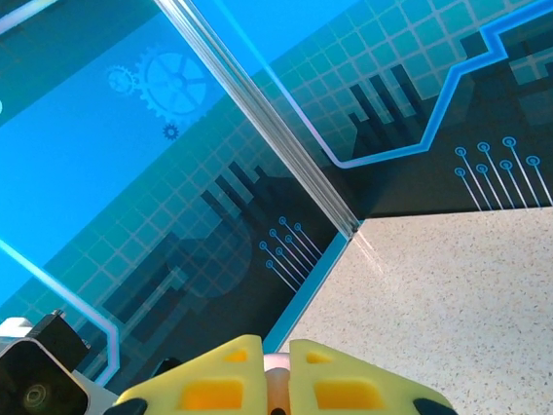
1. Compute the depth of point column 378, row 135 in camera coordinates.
694 mm
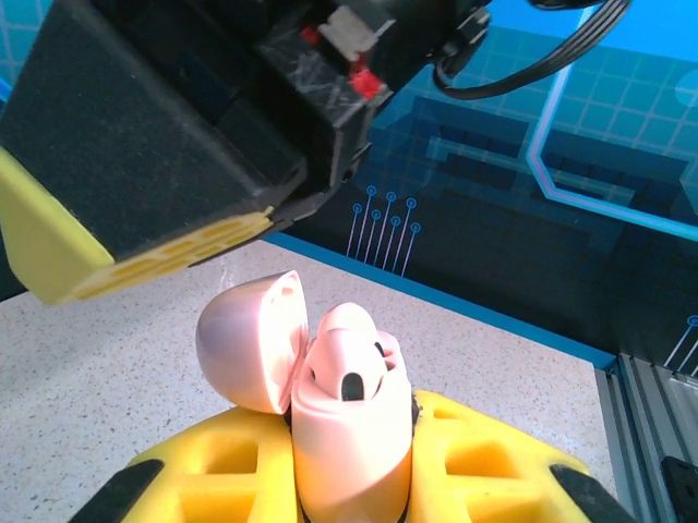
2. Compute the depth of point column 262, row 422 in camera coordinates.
77 mm
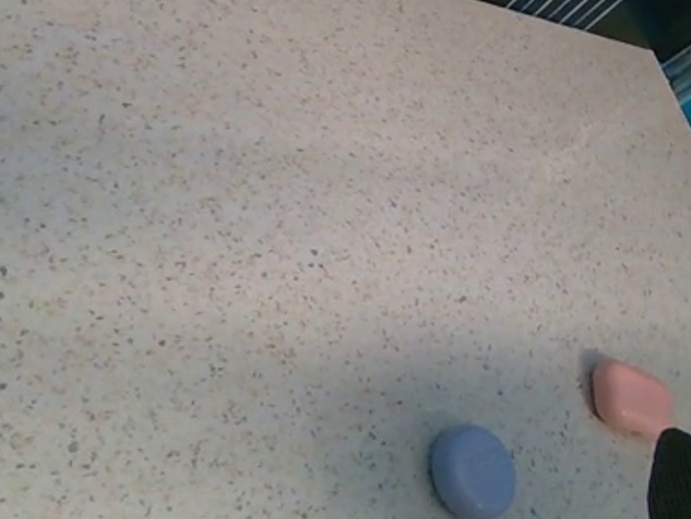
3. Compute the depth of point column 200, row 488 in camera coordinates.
325 mm
